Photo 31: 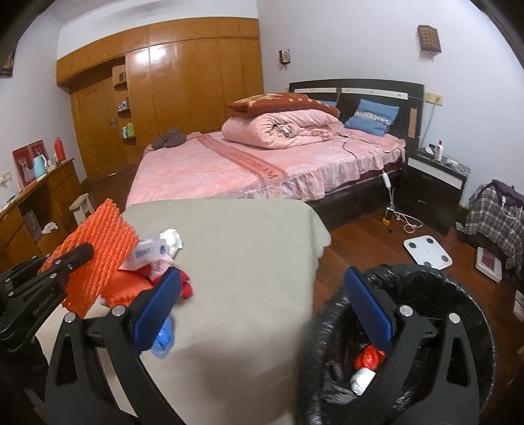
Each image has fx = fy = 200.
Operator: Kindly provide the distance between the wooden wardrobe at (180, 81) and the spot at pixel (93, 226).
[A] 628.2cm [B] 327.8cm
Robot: B
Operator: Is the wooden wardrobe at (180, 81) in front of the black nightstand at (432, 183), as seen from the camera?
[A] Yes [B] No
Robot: B
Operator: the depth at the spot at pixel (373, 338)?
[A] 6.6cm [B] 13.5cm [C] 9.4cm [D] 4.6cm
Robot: A
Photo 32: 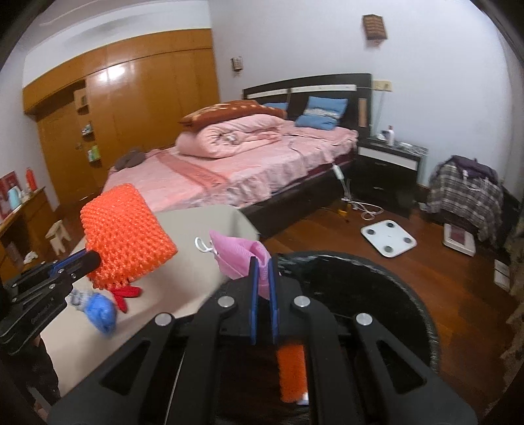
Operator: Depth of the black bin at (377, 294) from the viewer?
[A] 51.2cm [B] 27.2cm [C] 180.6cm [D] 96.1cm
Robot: B
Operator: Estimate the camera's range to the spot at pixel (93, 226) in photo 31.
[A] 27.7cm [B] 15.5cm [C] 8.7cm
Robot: B
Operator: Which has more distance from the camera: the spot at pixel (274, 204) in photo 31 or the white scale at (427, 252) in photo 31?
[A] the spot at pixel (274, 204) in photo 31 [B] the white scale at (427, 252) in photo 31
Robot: B
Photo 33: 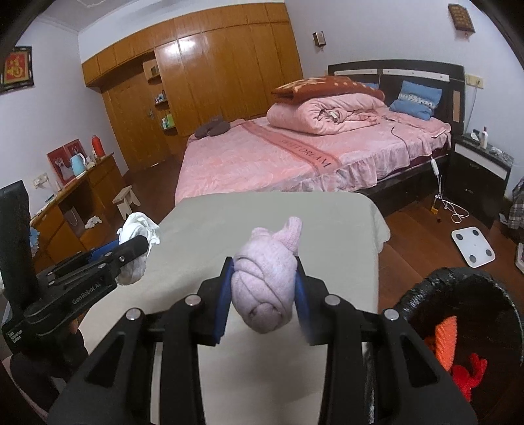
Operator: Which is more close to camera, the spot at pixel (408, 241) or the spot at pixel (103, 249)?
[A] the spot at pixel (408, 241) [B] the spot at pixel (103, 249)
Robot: B
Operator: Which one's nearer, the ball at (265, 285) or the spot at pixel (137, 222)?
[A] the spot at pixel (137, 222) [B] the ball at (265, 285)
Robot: B
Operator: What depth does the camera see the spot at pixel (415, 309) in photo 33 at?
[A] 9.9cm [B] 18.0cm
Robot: B
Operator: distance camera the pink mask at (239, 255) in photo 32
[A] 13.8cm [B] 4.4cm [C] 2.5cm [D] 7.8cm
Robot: A
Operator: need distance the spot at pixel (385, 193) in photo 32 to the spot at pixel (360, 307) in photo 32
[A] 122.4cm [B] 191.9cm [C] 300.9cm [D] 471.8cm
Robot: A
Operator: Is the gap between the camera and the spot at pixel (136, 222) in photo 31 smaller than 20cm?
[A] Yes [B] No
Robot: B
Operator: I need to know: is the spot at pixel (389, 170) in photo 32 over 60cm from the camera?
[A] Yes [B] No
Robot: A
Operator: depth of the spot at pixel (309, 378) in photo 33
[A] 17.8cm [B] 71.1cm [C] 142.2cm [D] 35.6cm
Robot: A
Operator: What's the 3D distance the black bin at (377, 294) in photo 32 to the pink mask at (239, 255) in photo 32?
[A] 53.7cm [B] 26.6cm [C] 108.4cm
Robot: B
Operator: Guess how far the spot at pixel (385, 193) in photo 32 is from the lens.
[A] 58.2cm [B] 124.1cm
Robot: B
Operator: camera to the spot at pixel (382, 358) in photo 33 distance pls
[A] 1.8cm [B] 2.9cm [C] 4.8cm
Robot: C
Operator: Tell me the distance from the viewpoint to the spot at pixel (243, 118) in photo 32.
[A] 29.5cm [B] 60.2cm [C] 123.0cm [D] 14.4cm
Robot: C
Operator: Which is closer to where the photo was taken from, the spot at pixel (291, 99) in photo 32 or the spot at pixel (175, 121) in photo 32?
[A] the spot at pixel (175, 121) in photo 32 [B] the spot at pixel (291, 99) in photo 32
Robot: B
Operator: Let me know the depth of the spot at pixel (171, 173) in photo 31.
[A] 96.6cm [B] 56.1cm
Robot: A
